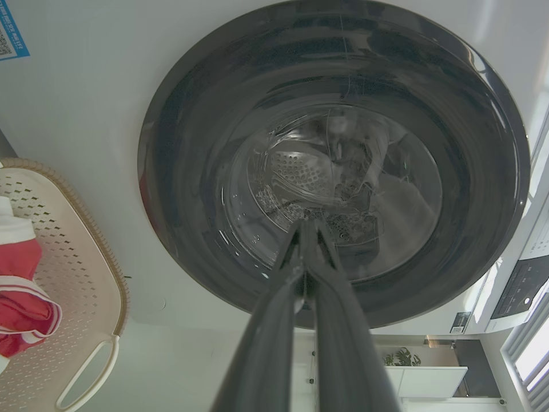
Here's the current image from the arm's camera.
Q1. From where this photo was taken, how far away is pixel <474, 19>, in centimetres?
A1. 24.0 cm.

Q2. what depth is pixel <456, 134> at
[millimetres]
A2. 278 mm.

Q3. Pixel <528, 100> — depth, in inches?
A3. 10.4 in.

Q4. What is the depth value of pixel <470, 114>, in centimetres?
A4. 25.9 cm.

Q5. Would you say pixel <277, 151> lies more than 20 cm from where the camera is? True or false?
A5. True.

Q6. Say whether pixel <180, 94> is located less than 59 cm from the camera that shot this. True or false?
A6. True.

